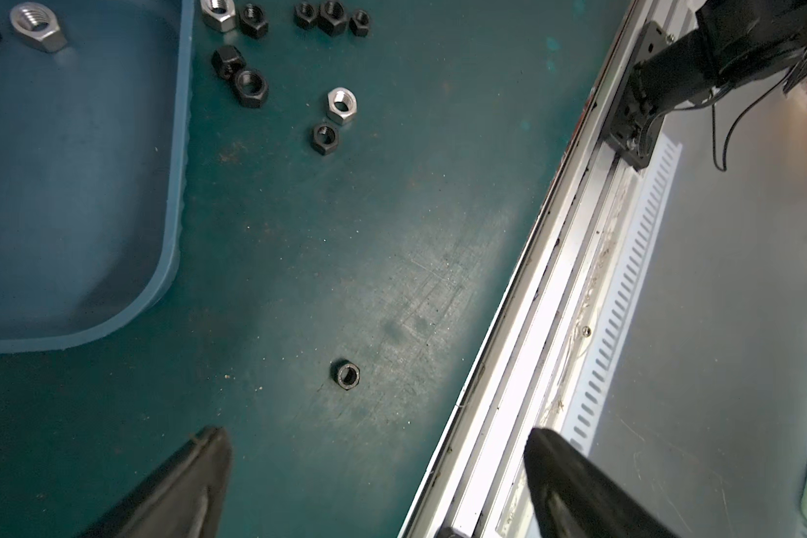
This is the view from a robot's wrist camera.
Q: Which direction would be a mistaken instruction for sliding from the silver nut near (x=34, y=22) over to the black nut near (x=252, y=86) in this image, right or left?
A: Left.
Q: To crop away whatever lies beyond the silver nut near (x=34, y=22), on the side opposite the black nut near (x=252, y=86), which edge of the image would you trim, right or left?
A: Left.
